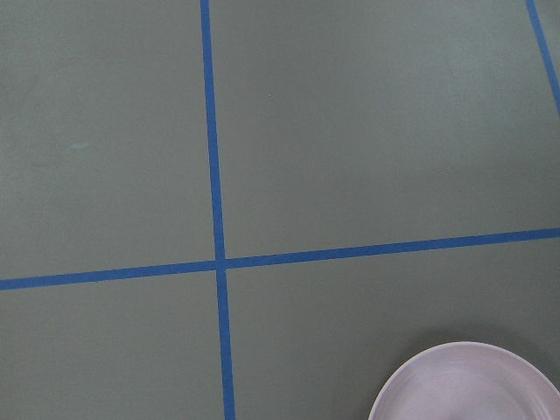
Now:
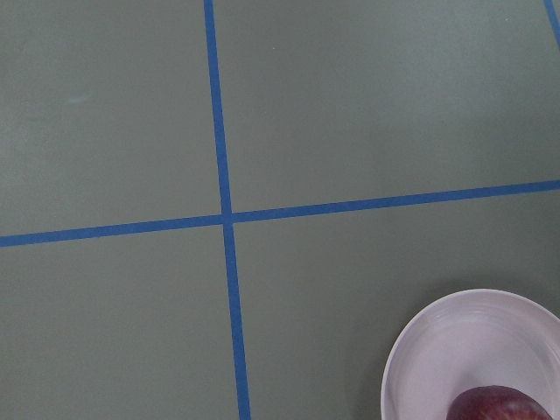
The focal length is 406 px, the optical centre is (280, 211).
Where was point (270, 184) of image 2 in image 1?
[263, 230]
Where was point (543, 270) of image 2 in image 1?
[530, 321]
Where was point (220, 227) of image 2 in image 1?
[214, 272]
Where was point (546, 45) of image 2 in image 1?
[540, 92]
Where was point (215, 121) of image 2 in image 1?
[211, 167]
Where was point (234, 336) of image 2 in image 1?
[224, 381]
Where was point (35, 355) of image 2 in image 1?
[35, 396]
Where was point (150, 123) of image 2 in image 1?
[149, 169]
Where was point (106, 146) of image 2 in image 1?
[106, 192]
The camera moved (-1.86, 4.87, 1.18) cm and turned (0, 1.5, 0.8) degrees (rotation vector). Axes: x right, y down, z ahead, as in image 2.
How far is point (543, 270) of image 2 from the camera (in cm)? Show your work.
In image 1: (530, 321)
Lens distortion: small
Without the rotation = (530, 321) rotated by (0, -1.5, -0.8) degrees = (517, 316)
Shift in y = 316 - 270 = 46 px
Pixels from centre = 316 - 211 = 105 px
Depth = (focal length * move down - pixels from centre * move ahead) / shift = (406 * 4.87 - 105 * 1.18) / 46 = (1977.22 - 123.9) / 46 = 1853.32 / 46 = 40.3 cm
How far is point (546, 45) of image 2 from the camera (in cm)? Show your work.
In image 1: (540, 92)
Lens distortion: small
Without the rotation = (540, 92) rotated by (0, -1.5, -0.8) degrees = (524, 90)
Shift in y = 90 - 45 = 45 px
Pixels from centre = 90 - 211 = -121 px
Depth = (focal length * move down - pixels from centre * move ahead) / shift = (406 * 4.87 - (-121) * 1.18) / 45 = (1977.22 - (-142.78)) / 45 = 2120 / 45 = 47.1 cm
